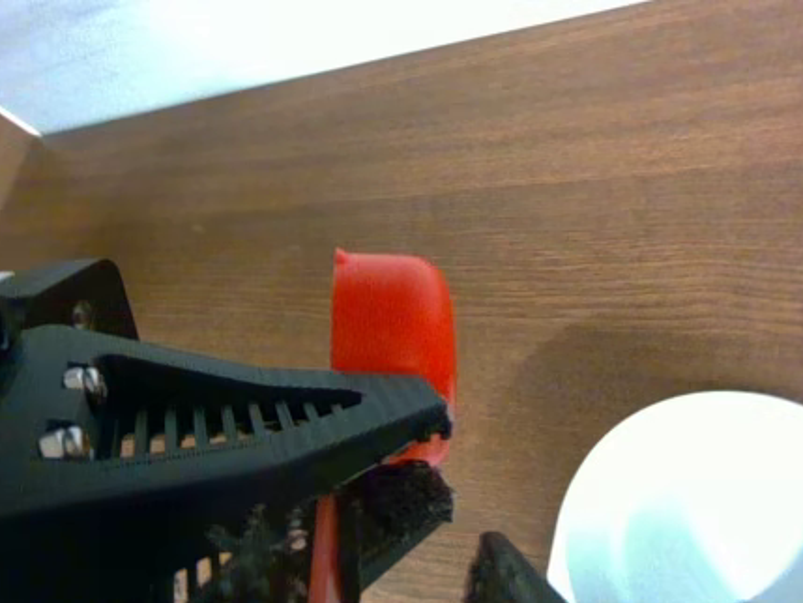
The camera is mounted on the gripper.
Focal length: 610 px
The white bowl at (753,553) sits 22.2 centimetres from the gripper's fingertips.
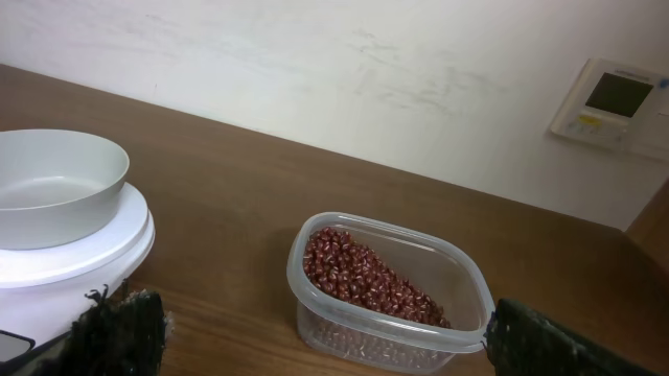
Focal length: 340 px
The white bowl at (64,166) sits 32.8 centimetres from the gripper's fingertips.
